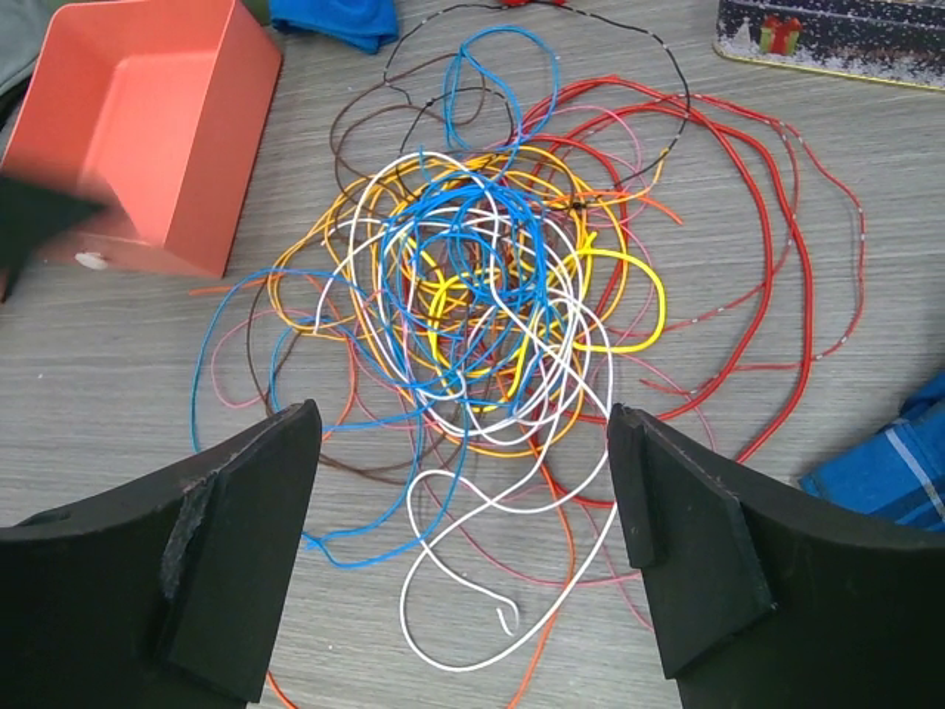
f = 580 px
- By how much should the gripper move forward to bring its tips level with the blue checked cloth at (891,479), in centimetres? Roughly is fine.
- 4 cm or so.
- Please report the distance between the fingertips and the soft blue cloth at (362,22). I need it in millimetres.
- I'd put it at 362 mm.
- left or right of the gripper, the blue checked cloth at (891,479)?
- Should be right.
